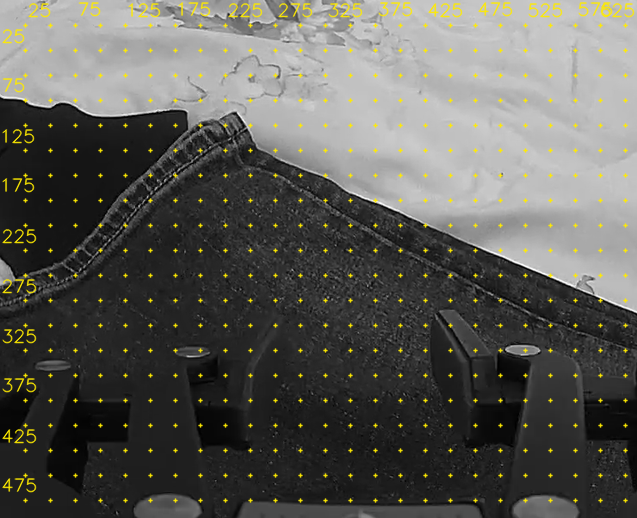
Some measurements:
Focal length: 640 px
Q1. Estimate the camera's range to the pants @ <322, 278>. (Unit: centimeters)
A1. ~25.3cm

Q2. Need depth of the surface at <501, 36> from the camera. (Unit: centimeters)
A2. ~41.5cm

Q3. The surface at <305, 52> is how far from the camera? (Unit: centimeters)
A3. ~35.4cm

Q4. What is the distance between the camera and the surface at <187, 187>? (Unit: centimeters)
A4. ~26.8cm

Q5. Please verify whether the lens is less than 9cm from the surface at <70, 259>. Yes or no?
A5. No

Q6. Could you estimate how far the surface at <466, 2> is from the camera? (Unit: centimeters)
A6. ~44.5cm

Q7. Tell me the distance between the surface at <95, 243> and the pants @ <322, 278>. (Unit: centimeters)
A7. ~9.0cm

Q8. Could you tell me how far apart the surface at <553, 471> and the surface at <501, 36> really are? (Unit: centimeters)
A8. ~40.2cm

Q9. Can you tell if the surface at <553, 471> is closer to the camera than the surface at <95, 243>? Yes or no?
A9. Yes

